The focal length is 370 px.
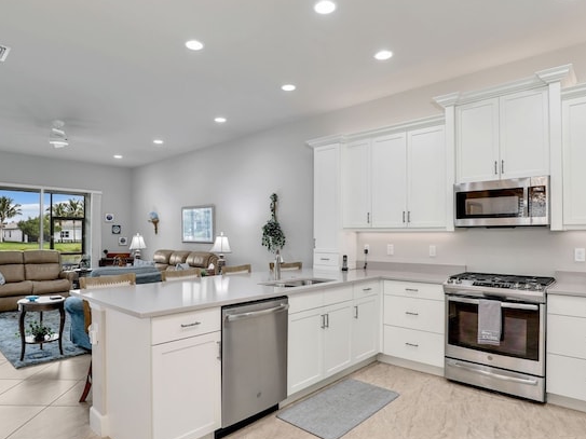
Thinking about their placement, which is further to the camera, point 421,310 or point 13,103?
point 13,103

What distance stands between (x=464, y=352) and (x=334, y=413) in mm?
1347

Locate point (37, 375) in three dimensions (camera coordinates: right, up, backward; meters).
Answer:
(-2.43, -1.49, -3.37)

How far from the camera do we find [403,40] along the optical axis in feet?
10.8

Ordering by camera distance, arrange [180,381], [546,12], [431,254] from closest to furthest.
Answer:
[180,381]
[546,12]
[431,254]

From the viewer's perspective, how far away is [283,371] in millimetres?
2805

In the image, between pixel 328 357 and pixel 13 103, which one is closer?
pixel 328 357

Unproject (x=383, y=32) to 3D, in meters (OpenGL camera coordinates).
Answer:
(0.75, 1.54, -3.17)

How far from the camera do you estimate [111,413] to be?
7.74 feet

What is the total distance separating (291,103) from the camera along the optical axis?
15.7 feet

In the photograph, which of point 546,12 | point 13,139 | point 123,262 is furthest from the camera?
point 123,262

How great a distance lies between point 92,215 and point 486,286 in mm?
8354

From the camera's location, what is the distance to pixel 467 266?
3.95m

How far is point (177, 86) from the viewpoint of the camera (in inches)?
166

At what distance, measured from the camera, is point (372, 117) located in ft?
15.6

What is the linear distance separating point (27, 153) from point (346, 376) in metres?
7.75

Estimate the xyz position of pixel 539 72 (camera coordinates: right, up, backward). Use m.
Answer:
(2.00, 1.19, -3.18)

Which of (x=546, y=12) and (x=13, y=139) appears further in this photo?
(x=13, y=139)

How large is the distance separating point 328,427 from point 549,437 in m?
1.47

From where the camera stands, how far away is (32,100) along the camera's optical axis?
14.8 feet

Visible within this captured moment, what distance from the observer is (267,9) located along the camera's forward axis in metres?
2.79

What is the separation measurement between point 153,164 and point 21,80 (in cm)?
467

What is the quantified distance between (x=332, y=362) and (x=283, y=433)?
0.89 m
